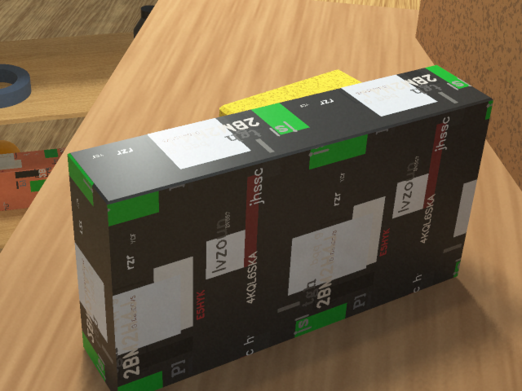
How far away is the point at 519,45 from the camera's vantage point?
491 millimetres

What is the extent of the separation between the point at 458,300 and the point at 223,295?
0.398 ft

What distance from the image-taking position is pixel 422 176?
0.38 metres

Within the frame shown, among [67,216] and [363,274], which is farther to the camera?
[67,216]

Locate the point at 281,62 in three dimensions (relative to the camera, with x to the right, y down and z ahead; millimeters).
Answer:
(14, -89, 618)

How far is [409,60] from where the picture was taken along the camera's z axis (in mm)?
629

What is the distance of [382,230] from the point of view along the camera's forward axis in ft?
1.26

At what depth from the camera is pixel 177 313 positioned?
13.58 inches

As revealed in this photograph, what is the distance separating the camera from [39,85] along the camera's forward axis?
5.024 ft

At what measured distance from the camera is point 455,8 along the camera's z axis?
0.58 meters

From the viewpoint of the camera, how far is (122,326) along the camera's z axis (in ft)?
1.09

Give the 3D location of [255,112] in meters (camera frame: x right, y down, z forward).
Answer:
(-0.002, -0.033, 0.359)

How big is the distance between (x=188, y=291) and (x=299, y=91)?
21.5cm

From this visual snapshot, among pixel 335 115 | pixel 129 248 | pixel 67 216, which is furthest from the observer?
pixel 67 216

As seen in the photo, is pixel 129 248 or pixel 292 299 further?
pixel 292 299

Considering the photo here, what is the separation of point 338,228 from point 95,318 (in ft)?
0.33

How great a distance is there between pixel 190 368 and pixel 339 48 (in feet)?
1.10

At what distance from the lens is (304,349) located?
0.39 metres

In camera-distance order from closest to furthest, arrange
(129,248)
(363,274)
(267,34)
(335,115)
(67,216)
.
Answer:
1. (129,248)
2. (335,115)
3. (363,274)
4. (67,216)
5. (267,34)

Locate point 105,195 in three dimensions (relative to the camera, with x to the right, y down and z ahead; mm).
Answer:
(-51, 0, 306)

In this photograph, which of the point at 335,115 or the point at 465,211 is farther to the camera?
the point at 465,211

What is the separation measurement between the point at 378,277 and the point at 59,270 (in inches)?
5.68

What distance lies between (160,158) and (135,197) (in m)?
0.03
